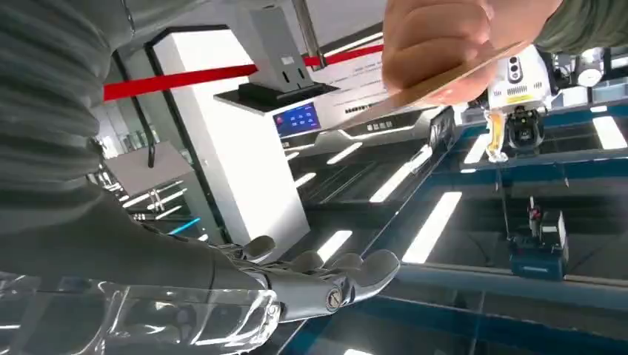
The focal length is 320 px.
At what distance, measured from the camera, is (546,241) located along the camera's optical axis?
1878mm

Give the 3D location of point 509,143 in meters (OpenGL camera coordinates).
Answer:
(1.196, 0.222, -1.959)

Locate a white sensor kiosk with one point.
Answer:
[245, 133]

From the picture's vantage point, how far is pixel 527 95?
5.466ft

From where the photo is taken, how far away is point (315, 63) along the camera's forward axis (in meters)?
1.94

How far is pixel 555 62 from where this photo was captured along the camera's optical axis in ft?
5.30

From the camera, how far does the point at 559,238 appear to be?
1.82 metres

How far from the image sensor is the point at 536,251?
1911 millimetres

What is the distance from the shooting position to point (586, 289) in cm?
180.2

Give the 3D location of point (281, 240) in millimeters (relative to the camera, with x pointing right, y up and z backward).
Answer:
(-442, -816, -4286)

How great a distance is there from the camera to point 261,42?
51.10 inches

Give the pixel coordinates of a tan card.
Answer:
(438, 84)
